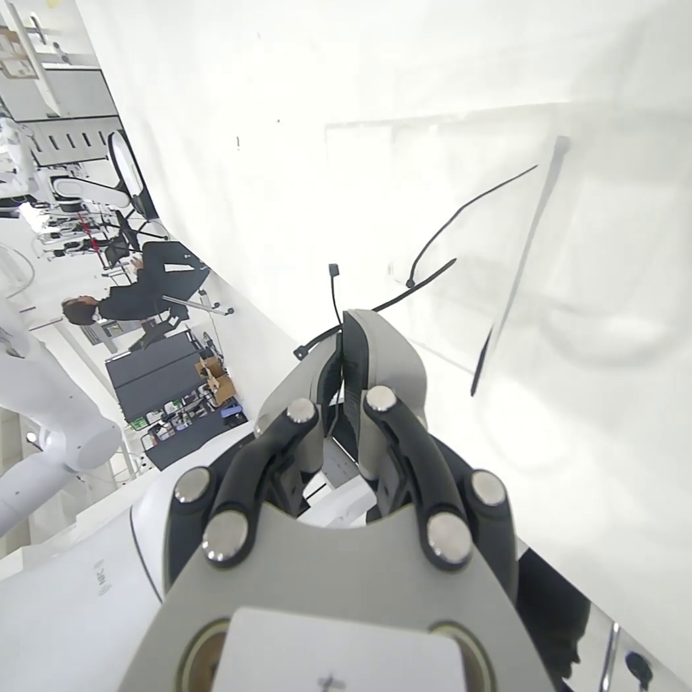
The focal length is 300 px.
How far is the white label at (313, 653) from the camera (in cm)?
4.3
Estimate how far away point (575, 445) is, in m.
0.149
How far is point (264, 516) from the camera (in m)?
0.062
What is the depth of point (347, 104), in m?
0.164
